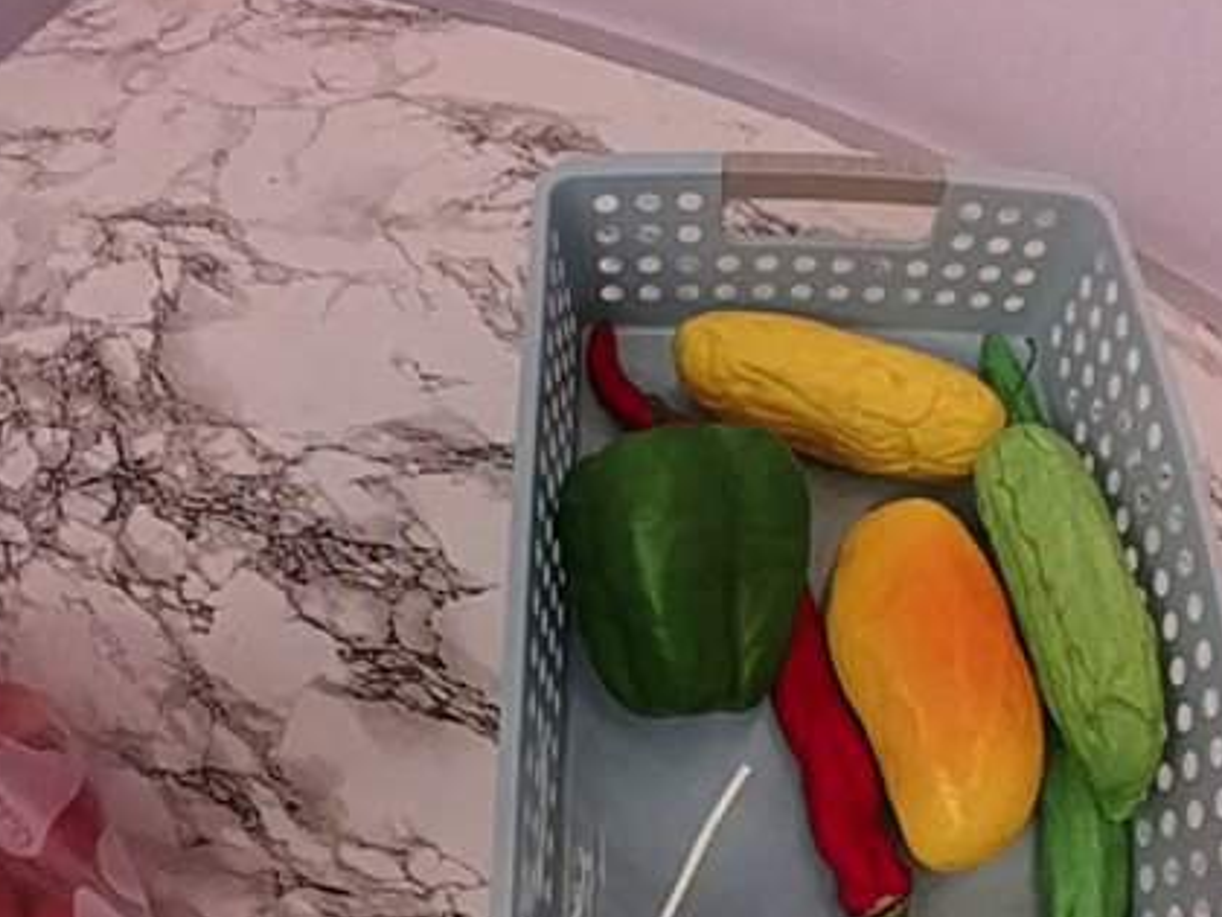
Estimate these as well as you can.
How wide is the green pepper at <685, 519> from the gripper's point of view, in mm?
73
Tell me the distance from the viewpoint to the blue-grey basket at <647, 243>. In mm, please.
349
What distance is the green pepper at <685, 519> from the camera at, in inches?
10.9
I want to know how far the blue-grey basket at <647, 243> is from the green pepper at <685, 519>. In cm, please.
13.0
